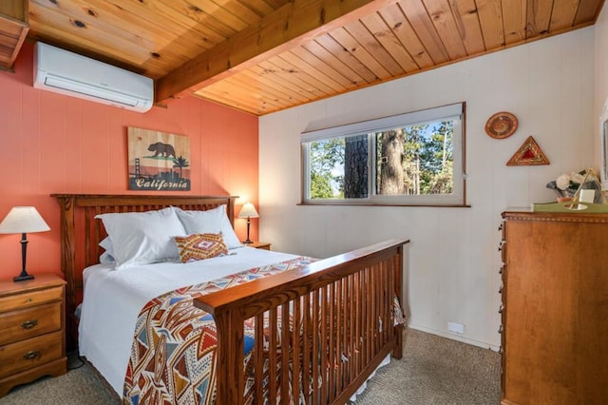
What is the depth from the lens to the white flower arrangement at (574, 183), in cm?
182.0
